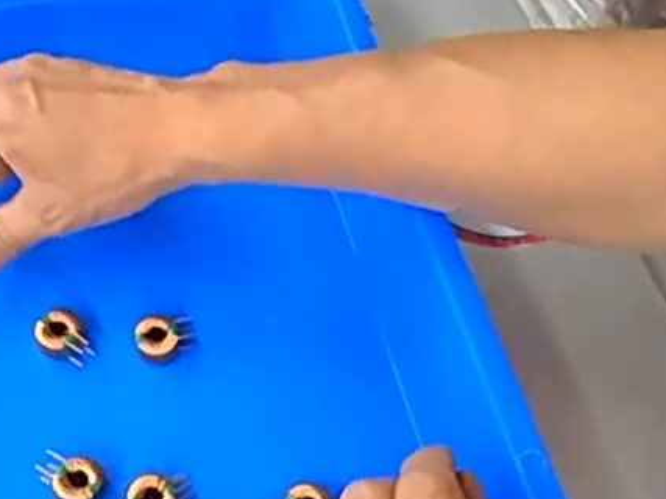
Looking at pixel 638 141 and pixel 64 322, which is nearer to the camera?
pixel 638 141

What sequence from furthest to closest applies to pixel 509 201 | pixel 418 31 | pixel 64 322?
pixel 418 31, pixel 64 322, pixel 509 201

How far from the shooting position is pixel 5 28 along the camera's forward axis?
55.1 centimetres

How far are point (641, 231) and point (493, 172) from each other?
5.7 centimetres

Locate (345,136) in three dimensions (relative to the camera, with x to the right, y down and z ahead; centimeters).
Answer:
(0.4, -4.3, 38.1)

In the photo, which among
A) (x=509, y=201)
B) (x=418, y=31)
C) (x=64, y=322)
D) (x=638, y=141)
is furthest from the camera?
(x=418, y=31)

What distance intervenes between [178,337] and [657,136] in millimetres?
221

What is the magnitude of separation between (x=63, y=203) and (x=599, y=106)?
222 millimetres

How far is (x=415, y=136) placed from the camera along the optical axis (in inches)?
14.80

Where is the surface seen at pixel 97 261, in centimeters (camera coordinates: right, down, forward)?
(-11.3, 0.6, 46.6)

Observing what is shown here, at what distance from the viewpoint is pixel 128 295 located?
46.1cm

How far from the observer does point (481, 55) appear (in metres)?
0.372

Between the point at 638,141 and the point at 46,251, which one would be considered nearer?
the point at 638,141

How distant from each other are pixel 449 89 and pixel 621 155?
65 millimetres

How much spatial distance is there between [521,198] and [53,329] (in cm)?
21.3

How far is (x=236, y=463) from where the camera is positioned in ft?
1.389

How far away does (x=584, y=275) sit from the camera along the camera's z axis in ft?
1.508

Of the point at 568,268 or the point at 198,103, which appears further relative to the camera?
the point at 568,268

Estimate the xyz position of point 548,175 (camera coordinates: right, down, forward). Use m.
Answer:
(0.076, -0.026, 0.366)

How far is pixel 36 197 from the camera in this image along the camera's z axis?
423mm

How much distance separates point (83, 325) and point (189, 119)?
0.116 m

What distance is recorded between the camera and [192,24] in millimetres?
594

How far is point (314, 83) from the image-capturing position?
1.295 feet
